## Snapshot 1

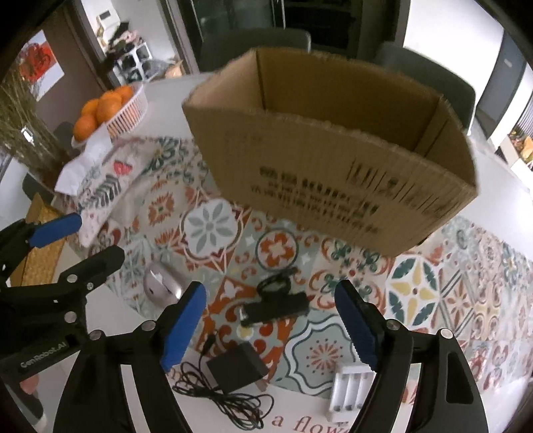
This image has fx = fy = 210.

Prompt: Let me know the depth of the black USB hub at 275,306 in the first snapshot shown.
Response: about 189 millimeters

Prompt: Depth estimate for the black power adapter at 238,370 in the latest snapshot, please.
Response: about 164 millimeters

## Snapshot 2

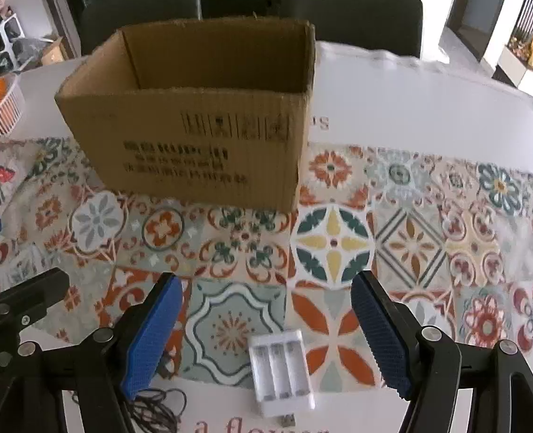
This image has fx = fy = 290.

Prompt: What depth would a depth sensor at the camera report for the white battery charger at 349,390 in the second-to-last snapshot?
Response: about 160 millimeters

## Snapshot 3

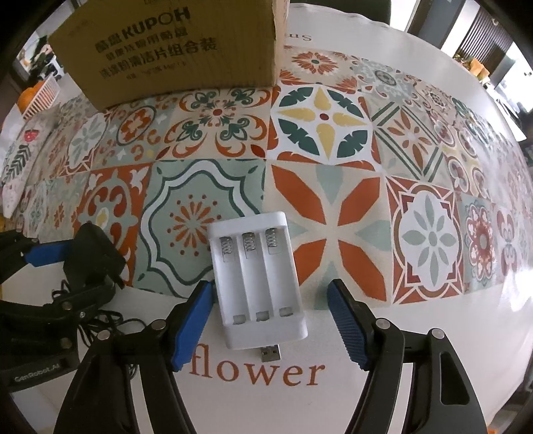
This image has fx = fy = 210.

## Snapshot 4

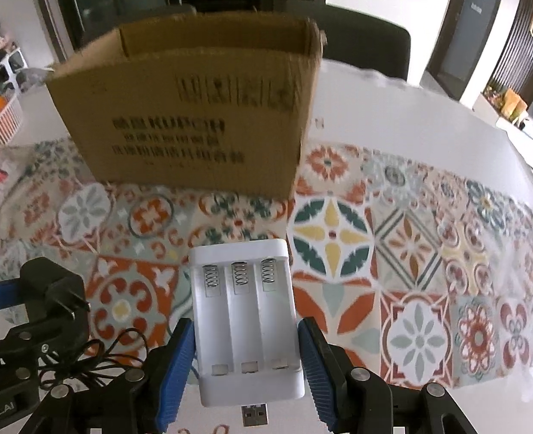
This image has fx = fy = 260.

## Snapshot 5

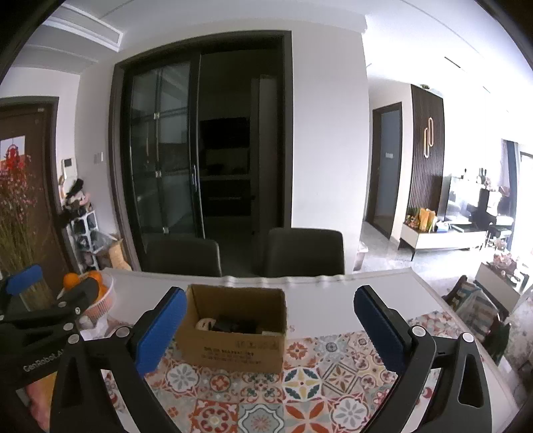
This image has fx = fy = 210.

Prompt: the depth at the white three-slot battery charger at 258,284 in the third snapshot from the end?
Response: about 117 millimeters

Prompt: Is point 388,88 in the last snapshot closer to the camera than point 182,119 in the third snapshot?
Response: no

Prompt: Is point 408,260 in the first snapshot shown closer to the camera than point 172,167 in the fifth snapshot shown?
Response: yes

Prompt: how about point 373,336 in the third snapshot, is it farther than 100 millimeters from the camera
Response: no

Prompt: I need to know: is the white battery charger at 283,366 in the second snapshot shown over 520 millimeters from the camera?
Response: no

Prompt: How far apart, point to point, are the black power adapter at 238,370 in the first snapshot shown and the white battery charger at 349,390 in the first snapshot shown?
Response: about 125 millimeters

